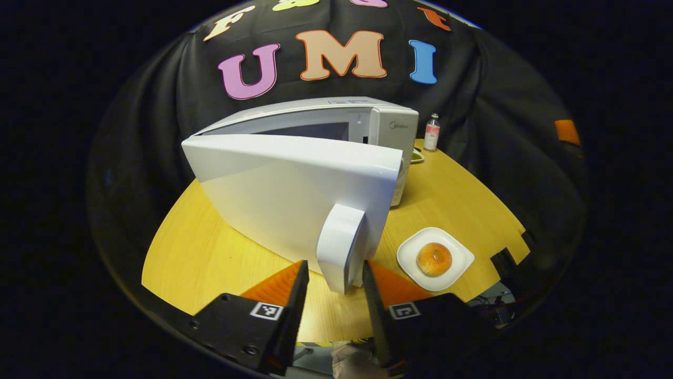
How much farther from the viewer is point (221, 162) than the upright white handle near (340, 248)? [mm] The range offset of point (221, 162) beyond the upright white handle near (340, 248) is 46 millimeters.
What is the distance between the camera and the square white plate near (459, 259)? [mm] The picture puts the square white plate near (459, 259) at a depth of 237 millimeters.
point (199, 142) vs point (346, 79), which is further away Checking point (199, 142) against point (346, 79), the farther from the camera turns out to be point (346, 79).
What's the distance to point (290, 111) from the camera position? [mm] Point (290, 111) sits 215 millimeters from the camera.
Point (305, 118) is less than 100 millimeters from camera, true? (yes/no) no
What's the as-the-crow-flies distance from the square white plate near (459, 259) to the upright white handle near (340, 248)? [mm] The upright white handle near (340, 248) lies at a distance from the square white plate near (459, 259) of about 288 millimeters.
